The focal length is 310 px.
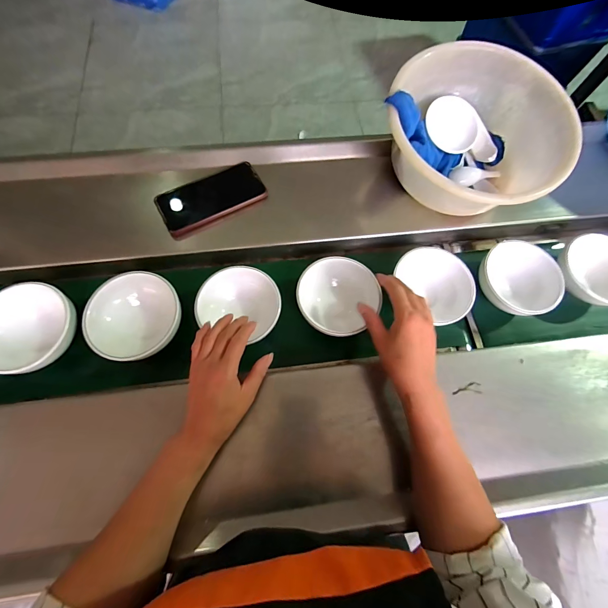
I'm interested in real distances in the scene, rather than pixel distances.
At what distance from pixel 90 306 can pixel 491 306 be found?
0.585 metres

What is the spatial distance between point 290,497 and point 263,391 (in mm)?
127

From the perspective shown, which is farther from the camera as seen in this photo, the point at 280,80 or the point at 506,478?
the point at 280,80

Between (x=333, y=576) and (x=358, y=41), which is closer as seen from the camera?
(x=333, y=576)

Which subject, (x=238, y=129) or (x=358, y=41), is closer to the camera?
(x=238, y=129)

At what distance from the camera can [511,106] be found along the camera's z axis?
49.8 centimetres

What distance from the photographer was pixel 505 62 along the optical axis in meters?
0.465

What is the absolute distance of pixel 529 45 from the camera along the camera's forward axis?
1.296 m

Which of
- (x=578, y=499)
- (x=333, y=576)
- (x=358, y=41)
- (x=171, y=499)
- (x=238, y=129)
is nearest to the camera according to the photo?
(x=333, y=576)

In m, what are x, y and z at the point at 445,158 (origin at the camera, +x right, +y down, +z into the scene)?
(0.229, -0.235, 0.499)

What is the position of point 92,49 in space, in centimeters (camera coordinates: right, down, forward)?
(-133.3, -160.1, 194.0)

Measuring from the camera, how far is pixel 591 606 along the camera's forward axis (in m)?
0.699

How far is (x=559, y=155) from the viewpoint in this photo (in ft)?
1.425

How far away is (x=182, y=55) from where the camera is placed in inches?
78.44

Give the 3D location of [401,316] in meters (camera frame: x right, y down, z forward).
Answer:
(0.112, 0.015, 0.354)

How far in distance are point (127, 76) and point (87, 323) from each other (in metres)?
2.012

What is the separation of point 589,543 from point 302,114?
2127 mm

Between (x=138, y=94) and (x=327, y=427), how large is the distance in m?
2.195

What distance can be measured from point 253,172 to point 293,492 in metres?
0.463

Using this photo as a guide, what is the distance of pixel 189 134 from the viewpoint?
1815mm

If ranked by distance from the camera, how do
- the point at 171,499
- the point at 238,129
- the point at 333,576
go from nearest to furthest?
the point at 333,576, the point at 171,499, the point at 238,129

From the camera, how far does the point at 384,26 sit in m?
2.035

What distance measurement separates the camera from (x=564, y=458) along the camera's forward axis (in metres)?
0.394
